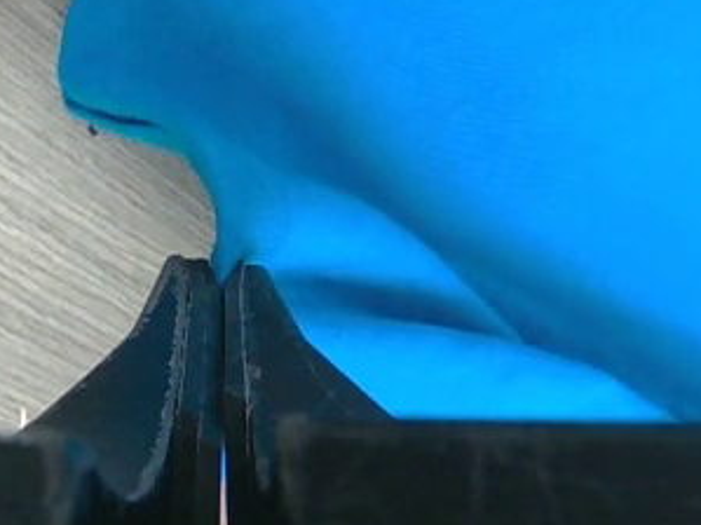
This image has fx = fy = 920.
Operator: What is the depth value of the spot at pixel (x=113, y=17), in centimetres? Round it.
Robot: Roughly 20 centimetres from the viewpoint.
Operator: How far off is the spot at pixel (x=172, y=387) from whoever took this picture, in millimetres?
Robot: Its depth is about 89 millimetres.
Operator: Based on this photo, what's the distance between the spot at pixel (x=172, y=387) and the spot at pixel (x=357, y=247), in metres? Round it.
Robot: I'd say 0.19 metres.
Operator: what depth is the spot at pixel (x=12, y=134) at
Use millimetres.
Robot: Roughly 207 millimetres.
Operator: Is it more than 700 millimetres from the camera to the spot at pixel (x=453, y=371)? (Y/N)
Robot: N.
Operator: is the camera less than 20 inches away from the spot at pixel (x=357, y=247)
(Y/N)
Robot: Y.
